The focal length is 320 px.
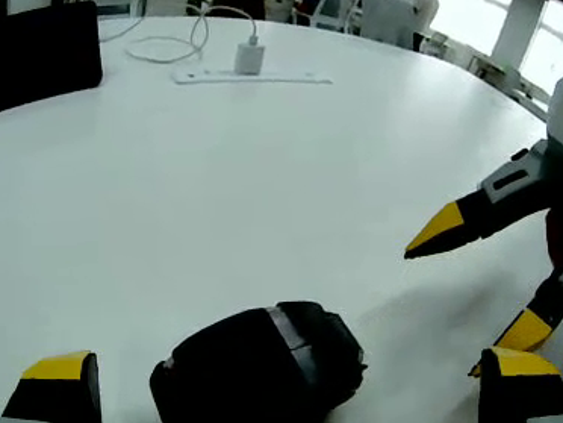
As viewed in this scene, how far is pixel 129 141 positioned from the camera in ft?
1.021

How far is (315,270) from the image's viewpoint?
0.240 metres

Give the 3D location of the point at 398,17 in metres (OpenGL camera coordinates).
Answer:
(0.643, 1.089, -1.491)

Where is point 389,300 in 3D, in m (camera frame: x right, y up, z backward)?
(0.082, -0.069, -0.231)

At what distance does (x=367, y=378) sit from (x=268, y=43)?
801 mm

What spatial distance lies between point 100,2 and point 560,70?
614.5 cm

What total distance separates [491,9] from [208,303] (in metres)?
6.393

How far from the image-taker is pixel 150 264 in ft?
0.696

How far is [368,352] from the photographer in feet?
0.641

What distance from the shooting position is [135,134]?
1.063 feet

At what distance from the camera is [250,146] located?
1.150 ft

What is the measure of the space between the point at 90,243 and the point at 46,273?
43mm

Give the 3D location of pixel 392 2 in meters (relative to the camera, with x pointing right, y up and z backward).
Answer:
(0.592, 1.147, -1.425)

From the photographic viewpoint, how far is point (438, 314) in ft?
0.747

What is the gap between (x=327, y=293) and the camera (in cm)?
22.7

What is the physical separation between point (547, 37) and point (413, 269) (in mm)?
5905

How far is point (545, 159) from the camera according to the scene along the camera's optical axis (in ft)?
0.516

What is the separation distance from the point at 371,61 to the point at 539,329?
92.8 cm

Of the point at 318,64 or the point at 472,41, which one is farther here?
the point at 472,41

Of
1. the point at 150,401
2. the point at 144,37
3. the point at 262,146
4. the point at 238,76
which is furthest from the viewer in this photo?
the point at 144,37

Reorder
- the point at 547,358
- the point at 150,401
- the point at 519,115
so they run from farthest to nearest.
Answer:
1. the point at 519,115
2. the point at 547,358
3. the point at 150,401

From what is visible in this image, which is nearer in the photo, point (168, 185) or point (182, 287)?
point (182, 287)

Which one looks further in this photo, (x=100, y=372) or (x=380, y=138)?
(x=380, y=138)
